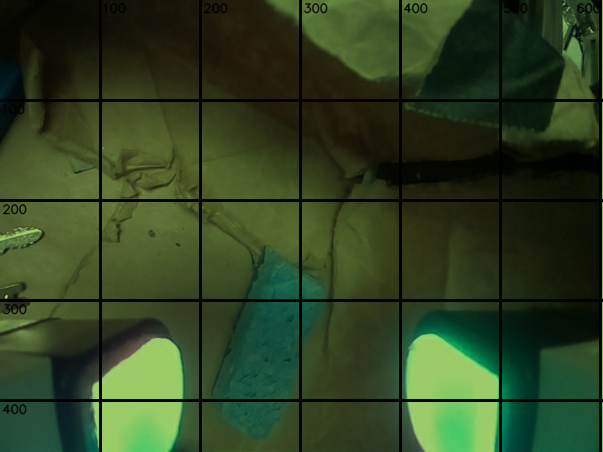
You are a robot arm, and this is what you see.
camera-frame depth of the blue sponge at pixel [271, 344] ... 0.12 m
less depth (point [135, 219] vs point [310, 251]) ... point [135, 219]
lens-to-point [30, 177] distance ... 0.11 m
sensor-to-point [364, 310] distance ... 0.15 m
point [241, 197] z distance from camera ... 0.14 m
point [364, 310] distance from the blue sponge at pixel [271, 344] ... 0.05 m
